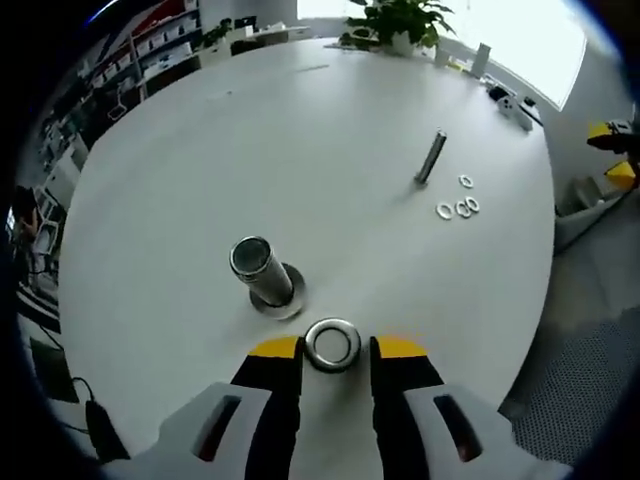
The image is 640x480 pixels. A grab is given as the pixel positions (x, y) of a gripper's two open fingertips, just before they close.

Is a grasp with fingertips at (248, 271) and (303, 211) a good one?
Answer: No

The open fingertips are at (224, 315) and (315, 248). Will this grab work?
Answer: Yes

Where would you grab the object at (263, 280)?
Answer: [[238, 326], [299, 238]]

